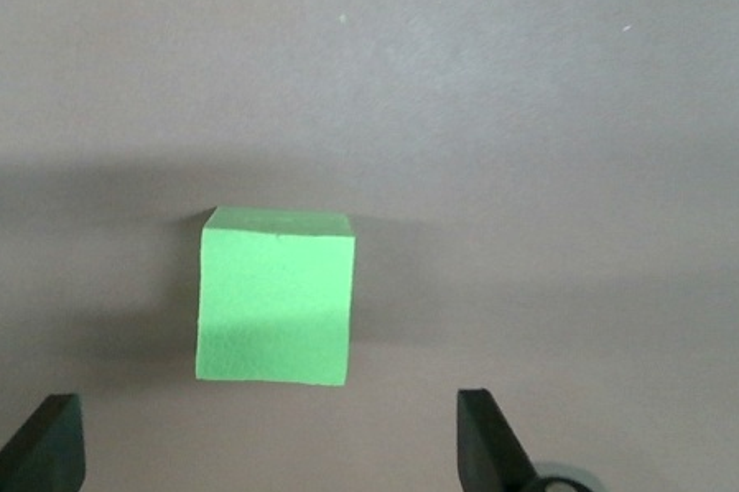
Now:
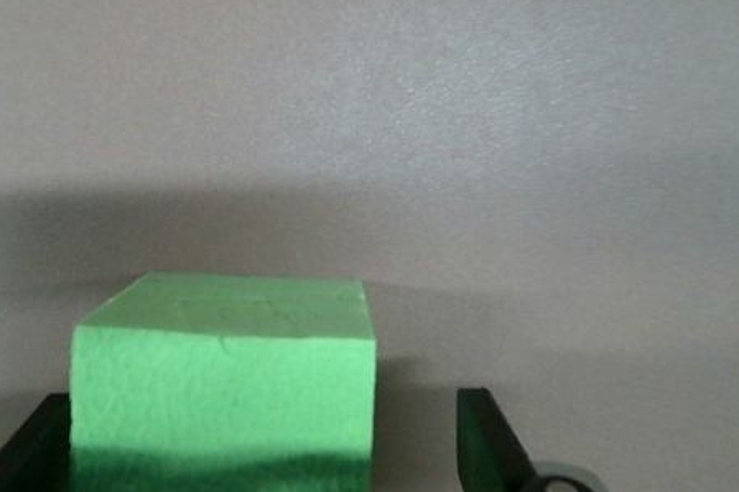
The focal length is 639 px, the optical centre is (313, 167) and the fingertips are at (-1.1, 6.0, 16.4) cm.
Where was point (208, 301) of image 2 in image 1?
[262, 220]
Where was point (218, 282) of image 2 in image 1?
[262, 211]
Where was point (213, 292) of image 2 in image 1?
[262, 216]
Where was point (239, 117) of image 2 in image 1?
[271, 114]
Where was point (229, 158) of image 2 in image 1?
[265, 138]
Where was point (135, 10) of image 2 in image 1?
[208, 46]
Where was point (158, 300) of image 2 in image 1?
[235, 218]
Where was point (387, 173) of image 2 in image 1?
[362, 149]
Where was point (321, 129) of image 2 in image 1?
[323, 122]
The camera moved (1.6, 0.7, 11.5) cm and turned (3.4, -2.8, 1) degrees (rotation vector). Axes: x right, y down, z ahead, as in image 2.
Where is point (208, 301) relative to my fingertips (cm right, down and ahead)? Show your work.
Same point in image 1: (262, 220)
Lens distortion: small
Without the rotation = (262, 220) rotated by (-3.4, 2.8, -1) degrees = (294, 259)
Disparity in x = 294 - 208 = 86 px
Pixels from centre = 294 - 313 = -19 px
Depth = (focal length × move right - pixels from centre × move ahead) / disparity = (639 × 1.6 - (-19) × 11.5) / 86 = (1022.4 - (-218.5)) / 86 = 1240.9 / 86 = 14.4 cm
Right of the camera = (x - centre x) × depth / focal length = (208 - 313) × 14.4 / 639 = -2.4 cm
Down from the camera = (y - centre y) × depth / focal length = (301 - 167) × 14.4 / 639 = 3.0 cm
From the fingertips = (right, down, depth) - fingertips = (-2.4, 3.0, 14.4) - (-1.1, 6.0, 16.4) = (-1.3, -3.0, -2.0) cm
Is that point where the fingertips would close? no
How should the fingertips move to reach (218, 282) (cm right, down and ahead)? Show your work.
Same point in image 1: (262, 211)
Lens distortion: small
Without the rotation = (262, 211) rotated by (-3.4, 2.8, -1) degrees = (294, 250)
Disparity in x = 294 - 218 = 76 px
Pixels from centre = 294 - 313 = -19 px
Depth = (focal length × move right - pixels from centre × move ahead) / disparity = (639 × 1.6 - (-19) × 11.5) / 76 = (1022.4 - (-218.5)) / 76 = 1240.9 / 76 = 16.3 cm
Right of the camera = (x - centre x) × depth / focal length = (218 - 313) × 16.3 / 639 = -2.4 cm
Down from the camera = (y - centre y) × depth / focal length = (282 - 167) × 16.3 / 639 = 2.9 cm
From the fingertips = (right, down, depth) - fingertips = (-2.4, 2.9, 16.3) - (-1.1, 6.0, 16.4) = (-1.3, -3.1, -0.1) cm
Is that point where the fingertips would close? no
